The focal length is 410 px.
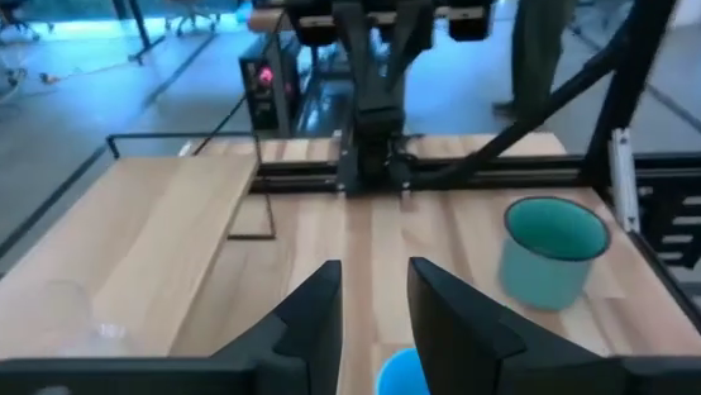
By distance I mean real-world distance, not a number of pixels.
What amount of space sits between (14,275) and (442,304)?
0.45 metres

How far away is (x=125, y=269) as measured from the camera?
0.37m

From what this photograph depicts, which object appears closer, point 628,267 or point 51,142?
point 628,267

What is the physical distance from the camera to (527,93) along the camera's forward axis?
2159 millimetres

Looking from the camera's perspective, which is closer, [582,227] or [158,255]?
[158,255]

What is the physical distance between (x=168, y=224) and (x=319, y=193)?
0.32m

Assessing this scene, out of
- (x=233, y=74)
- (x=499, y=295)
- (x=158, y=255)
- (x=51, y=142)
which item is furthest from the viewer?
(x=233, y=74)

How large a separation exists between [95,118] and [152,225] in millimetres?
3106

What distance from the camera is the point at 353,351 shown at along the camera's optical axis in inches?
18.16

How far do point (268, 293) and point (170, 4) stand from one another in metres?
4.77

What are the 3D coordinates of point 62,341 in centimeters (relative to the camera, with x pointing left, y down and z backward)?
(22.9, 11.4, -31.3)

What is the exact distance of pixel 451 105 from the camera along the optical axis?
2.77 meters

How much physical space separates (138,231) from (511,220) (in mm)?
424

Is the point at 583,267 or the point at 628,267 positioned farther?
the point at 628,267

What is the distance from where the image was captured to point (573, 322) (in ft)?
1.58

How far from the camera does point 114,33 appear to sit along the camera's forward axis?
455.9 centimetres

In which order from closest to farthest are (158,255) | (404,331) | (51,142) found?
(158,255) < (404,331) < (51,142)

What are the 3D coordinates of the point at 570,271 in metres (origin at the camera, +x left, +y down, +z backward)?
(-0.237, 0.080, -0.448)

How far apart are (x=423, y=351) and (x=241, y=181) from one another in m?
0.42

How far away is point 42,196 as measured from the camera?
7.241ft

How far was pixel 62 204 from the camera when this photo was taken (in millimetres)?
2133

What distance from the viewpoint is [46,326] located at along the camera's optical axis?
12.78 inches

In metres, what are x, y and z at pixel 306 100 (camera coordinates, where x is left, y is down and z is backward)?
(0.280, -0.612, -2.603)
